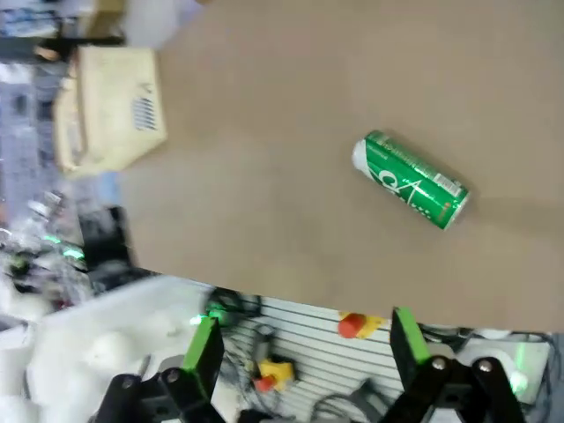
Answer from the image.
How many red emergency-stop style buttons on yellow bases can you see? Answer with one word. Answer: Two
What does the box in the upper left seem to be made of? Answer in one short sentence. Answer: It seems to be made of cardboard.
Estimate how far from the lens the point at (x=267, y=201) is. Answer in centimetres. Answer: 50.1 cm
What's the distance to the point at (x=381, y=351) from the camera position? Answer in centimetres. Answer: 55.4 cm
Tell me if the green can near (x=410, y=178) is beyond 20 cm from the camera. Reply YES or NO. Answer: YES
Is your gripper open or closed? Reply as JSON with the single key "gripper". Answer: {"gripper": "open"}
